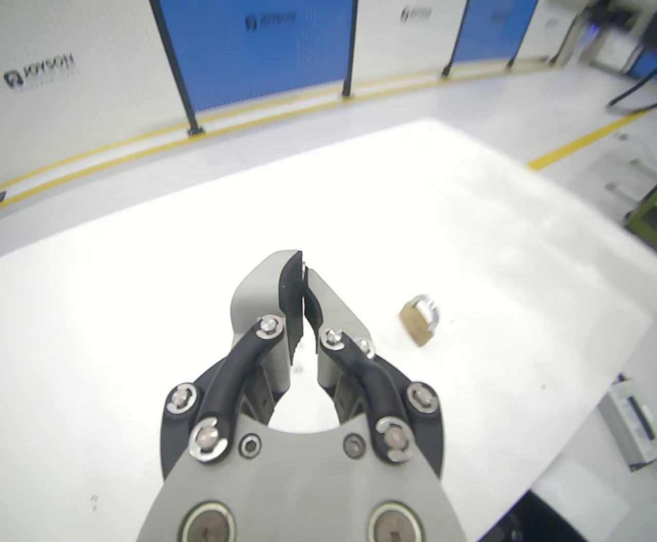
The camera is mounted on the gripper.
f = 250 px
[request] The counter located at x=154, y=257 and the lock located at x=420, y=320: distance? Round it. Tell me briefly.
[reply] Just about 0.4 meters.
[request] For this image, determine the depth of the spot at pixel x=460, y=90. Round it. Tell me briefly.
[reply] Approximately 2.4 meters.
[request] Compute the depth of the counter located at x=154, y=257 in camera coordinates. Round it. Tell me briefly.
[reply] Around 0.4 meters.
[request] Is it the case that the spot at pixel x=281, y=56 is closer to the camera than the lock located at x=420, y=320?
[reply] No
